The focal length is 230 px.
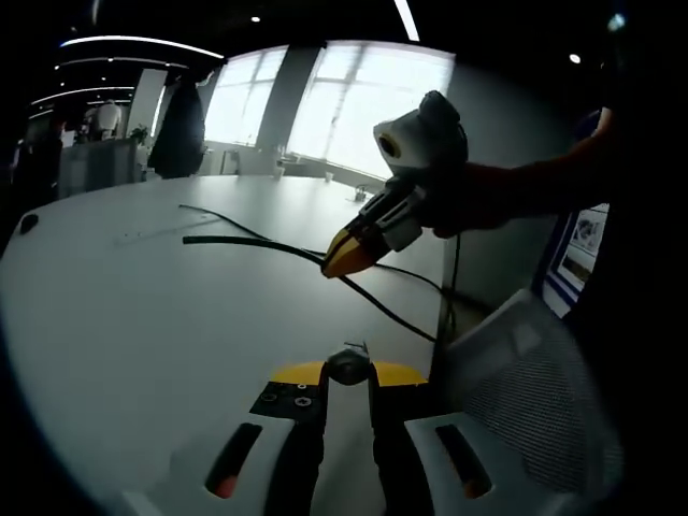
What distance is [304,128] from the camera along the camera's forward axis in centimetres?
282.1

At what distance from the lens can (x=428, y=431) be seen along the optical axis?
50mm

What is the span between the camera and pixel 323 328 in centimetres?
30.6

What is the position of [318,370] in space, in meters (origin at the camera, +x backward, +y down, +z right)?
(-0.100, 0.053, -0.014)

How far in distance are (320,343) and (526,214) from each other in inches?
11.89

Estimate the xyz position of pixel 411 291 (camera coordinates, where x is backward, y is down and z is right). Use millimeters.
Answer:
(-482, 69, 139)

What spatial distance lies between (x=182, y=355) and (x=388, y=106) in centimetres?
293.5

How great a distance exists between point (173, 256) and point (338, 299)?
1.036ft

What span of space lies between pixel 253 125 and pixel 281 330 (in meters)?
4.009

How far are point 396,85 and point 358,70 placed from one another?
607 millimetres

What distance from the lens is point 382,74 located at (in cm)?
214.8

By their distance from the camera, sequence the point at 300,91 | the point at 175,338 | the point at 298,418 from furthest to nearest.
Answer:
the point at 300,91 > the point at 175,338 > the point at 298,418

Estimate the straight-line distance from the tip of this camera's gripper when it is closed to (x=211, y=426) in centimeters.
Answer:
15.3

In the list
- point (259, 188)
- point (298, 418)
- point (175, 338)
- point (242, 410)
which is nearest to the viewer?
point (298, 418)

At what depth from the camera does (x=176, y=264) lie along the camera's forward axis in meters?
0.312

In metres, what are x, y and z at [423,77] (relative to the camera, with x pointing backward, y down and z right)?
(-1.951, -2.174, 0.899)

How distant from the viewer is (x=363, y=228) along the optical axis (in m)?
0.226

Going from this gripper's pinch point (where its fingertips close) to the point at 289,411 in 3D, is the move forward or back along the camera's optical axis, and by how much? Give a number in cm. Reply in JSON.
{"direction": "back", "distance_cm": 5.1}

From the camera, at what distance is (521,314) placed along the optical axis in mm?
227

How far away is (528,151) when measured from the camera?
1.613m

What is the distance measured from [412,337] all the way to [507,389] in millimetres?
183

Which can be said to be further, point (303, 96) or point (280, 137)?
point (280, 137)

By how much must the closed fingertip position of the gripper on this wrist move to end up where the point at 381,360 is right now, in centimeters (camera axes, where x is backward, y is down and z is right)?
(-16.1, 7.3, 4.1)

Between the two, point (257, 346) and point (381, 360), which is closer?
point (257, 346)

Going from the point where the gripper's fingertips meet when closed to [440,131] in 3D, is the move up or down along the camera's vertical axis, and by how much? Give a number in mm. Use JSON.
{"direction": "up", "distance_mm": 165}

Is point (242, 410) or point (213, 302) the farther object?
point (213, 302)

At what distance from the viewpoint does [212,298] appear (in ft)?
0.922
